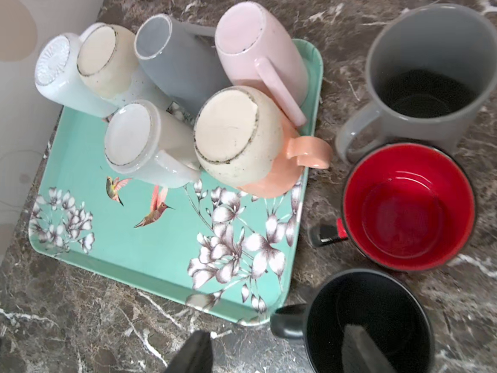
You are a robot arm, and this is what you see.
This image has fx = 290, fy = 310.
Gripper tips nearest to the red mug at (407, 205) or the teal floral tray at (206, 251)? red mug
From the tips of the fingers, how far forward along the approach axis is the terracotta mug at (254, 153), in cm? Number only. 16.4
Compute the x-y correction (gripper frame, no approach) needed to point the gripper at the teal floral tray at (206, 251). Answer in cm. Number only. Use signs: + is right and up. -8.4, -14.0
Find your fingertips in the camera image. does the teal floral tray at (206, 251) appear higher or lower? Higher
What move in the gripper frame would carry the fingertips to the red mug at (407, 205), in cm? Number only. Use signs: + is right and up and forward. +12.7, -5.6, +17.2
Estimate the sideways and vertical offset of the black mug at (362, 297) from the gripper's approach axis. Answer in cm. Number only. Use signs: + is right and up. +8.0, -12.3
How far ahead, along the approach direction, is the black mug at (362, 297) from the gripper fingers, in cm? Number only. 12.9
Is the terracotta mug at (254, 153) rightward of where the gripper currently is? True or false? False
